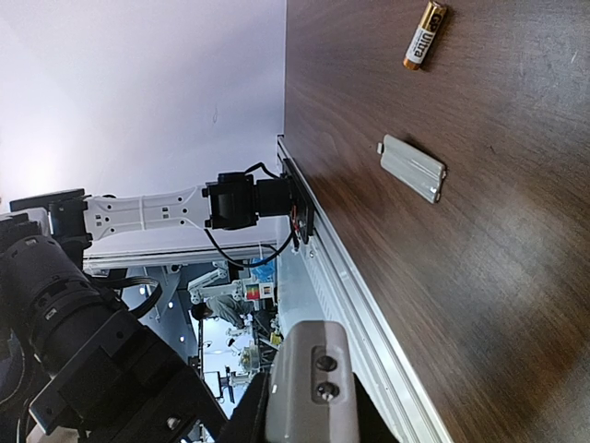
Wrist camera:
Along the viewing direction, how far away is point x=140, y=145? Give it in cm.
Answer: 61.1 centimetres
Give me the range from the camera to point x=404, y=355. Give it in cm.
Answer: 20.7 centimetres
How far away does point x=126, y=185 sit from the point where this was shot? Give it in cm.
Answer: 64.6 centimetres
Determine whether point x=147, y=12 or point x=530, y=399 is closer to the camera.
Answer: Point x=530, y=399
